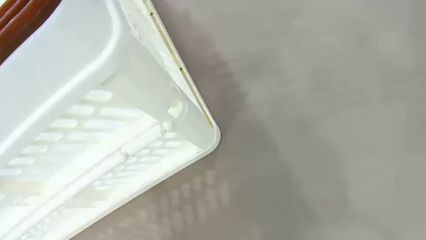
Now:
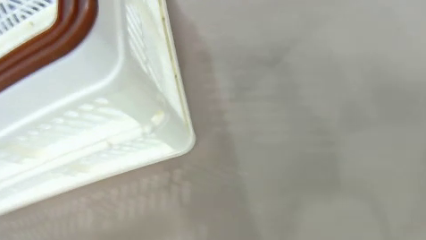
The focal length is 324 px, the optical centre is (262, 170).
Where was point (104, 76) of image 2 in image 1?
[100, 51]
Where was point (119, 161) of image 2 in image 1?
[140, 177]
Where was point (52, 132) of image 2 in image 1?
[50, 153]
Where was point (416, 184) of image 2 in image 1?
out of view
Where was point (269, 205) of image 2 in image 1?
[322, 185]
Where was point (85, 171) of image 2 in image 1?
[104, 198]
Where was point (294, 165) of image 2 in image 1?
[338, 134]
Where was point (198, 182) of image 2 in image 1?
[236, 179]
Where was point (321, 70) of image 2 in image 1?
[338, 26]
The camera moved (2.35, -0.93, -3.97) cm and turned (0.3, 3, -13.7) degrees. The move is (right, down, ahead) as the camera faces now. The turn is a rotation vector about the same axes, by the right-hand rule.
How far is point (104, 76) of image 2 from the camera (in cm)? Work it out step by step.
Same point in image 1: (100, 51)
Lens distortion: too large to triangulate
Depth by eye ≈ 13.3 cm
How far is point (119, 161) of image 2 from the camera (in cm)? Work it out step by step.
Same point in image 1: (140, 177)
Lens distortion: too large to triangulate
Depth by eye ≈ 27.8 cm
